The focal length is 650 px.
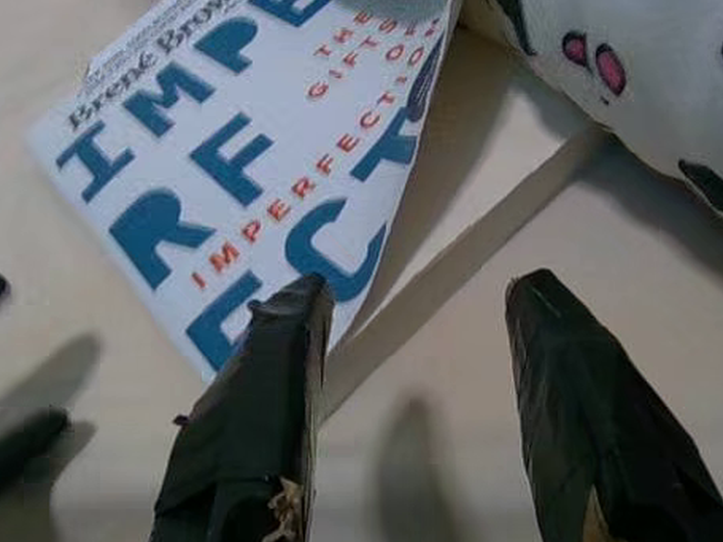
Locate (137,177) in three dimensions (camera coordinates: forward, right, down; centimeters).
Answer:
(23.0, -8.1, -3.4)

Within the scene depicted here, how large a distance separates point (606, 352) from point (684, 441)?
0.014 meters

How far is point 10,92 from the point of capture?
323mm

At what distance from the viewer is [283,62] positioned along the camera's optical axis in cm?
24.1

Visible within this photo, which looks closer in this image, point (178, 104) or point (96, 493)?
point (96, 493)

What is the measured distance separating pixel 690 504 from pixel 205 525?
0.160 ft

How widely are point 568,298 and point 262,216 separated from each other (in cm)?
11.9

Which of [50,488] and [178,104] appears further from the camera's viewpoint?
[178,104]

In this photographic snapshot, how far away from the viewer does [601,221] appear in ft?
0.563

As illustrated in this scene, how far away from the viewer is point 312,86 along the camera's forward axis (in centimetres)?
22.7

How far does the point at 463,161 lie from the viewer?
18.3cm

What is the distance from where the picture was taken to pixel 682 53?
11.1 centimetres

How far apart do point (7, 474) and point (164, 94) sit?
0.153 m

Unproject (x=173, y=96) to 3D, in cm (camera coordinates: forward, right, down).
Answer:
(25.2, -7.5, -7.0)

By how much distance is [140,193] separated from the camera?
225 mm

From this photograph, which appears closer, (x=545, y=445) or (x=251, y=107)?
(x=545, y=445)

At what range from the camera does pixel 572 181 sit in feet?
0.597

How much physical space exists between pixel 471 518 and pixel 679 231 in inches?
3.41

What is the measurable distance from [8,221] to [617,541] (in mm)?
249

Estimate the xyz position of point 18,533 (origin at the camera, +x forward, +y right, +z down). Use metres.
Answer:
(0.183, -0.095, 0.073)

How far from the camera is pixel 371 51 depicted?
22.5 centimetres

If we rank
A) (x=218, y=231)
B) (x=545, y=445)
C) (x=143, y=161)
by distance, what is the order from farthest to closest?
(x=143, y=161) → (x=218, y=231) → (x=545, y=445)

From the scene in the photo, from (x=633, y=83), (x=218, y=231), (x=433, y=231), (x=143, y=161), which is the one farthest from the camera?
(x=143, y=161)
